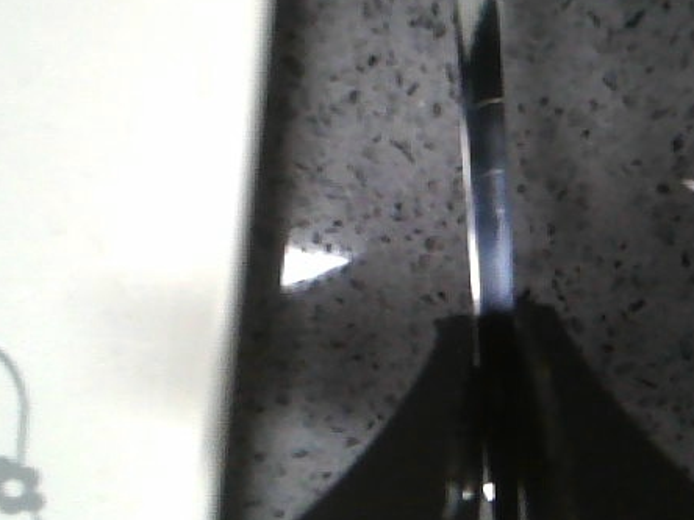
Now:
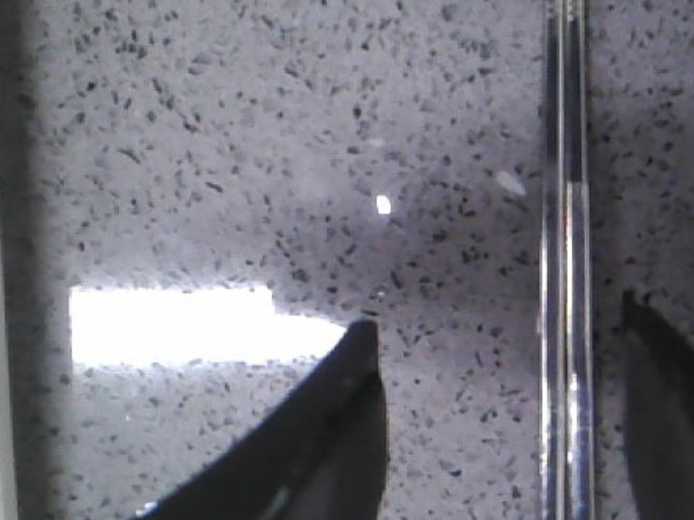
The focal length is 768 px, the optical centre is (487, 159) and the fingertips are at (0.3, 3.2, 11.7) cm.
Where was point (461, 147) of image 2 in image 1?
out of view
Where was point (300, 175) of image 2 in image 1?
[596, 208]
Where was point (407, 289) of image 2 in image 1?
out of view
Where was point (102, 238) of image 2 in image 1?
[354, 242]
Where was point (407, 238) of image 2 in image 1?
out of view
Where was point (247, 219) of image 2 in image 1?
[525, 249]
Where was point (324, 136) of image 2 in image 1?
[632, 166]
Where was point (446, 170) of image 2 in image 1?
out of view
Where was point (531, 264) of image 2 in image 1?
out of view
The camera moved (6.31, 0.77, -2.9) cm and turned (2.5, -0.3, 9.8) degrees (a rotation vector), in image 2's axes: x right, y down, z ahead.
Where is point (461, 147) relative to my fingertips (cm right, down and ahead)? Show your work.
Same point in image 1: out of view, so can't triangulate
Estimated depth ≈ 16.8 cm
Right of the camera = (x - centre x) × depth / focal length = (461 - 487) × 16.8 / 768 = -0.6 cm
Down from the camera = (y - centre y) × depth / focal length = (147 - 159) × 16.8 / 768 = -0.3 cm
Offset = (right, down, depth) - fingertips = (-0.6, -0.3, 16.8) - (0.3, 3.2, 11.7) = (-0.9, -3.5, 5.1) cm
Between the fingers? no
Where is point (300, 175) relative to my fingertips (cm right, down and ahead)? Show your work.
Same point in image 1: (596, 208)
Lens distortion: small
Without the rotation = (596, 208) rotated by (-2.5, 0.3, -9.8) degrees = (610, 222)
Disparity in x = 610 - 300 = 310 px
Pixels from centre = 610 - 487 = 123 px
Depth = (focal length × move right - pixels from centre × move ahead) / disparity = (768 × 6.31 - 123 × (-2.9)) / 310 = (4846.08 - (-356.7)) / 310 = 5202.78 / 310 = 16.8 cm
Right of the camera = (x - centre x) × depth / focal length = (300 - 487) × 16.8 / 768 = -4.1 cm
Down from the camera = (y - centre y) × depth / focal length = (175 - 159) × 16.8 / 768 = 0.4 cm
Offset = (right, down, depth) - fingertips = (-4.1, 0.4, 16.8) - (0.3, 3.2, 11.7) = (-4.4, -2.8, 5.1) cm
Between the fingers? no
